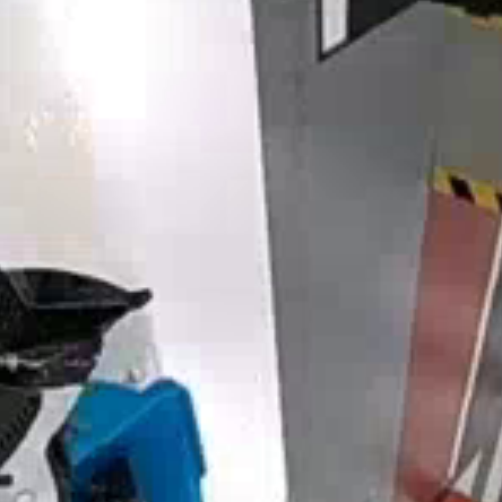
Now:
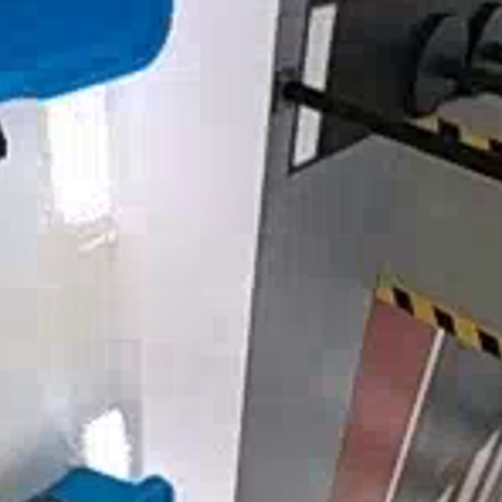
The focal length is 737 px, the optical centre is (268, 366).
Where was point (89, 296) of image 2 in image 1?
[50, 172]
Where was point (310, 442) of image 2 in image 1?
[376, 350]
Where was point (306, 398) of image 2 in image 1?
[368, 305]
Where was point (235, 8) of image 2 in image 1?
out of view
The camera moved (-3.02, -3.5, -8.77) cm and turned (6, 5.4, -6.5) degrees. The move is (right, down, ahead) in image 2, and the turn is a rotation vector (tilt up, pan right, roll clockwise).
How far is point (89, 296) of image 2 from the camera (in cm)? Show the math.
Same point in image 1: (50, 172)
Lens distortion: small
Without the rotation = (50, 172) rotated by (-6, -5.4, 6.5) degrees = (-2, 220)
Disparity in x = -2 - 89 = -91 px
Pixels from centre = -2 - 268 = -270 px
Depth = (focal length * move right - pixels from centre * move ahead) / disparity = (737 * (-3.02) - (-270) * (-8.77)) / (-91) = (-2225.74 - 2367.9) / (-91) = -4593.64 / (-91) = 50.5 cm
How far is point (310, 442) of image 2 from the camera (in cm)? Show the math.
Same point in image 1: (376, 350)
Lens distortion: small
Without the rotation = (376, 350) rotated by (-6, -5.4, 6.5) degrees = (303, 435)
Disparity in x = 303 - 310 = -7 px, too small to triangulate
Depth by eye ~ 317.6 cm
